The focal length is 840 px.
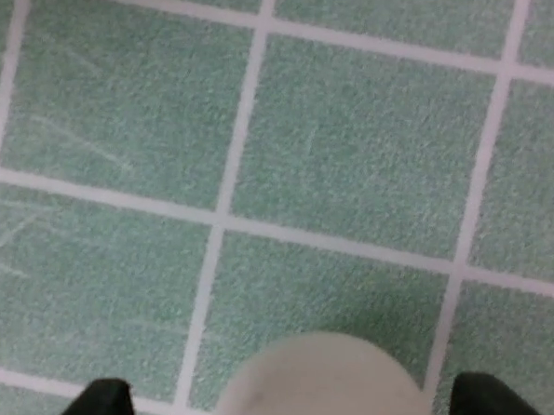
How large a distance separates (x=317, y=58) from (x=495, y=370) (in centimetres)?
7.1

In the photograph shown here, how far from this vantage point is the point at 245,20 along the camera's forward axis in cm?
16.7

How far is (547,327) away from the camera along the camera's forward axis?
0.165 metres

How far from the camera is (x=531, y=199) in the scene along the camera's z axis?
165 millimetres

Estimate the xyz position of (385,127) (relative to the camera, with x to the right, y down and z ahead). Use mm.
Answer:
(21, -16, 166)

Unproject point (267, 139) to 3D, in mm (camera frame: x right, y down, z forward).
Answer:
(-2, -14, 167)

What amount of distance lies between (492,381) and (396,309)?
55 mm

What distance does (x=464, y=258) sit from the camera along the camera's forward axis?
0.543ft

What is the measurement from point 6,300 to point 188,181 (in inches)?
1.73

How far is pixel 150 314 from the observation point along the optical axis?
168mm

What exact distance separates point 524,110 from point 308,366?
0.067 meters

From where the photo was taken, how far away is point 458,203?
0.166 m

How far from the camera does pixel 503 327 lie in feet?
0.544

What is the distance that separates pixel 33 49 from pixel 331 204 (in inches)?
2.63

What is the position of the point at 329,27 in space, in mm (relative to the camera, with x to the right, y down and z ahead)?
(10, -35, 166)

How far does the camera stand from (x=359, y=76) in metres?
0.166

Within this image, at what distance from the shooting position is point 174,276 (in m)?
0.168

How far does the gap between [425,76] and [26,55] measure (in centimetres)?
7.9
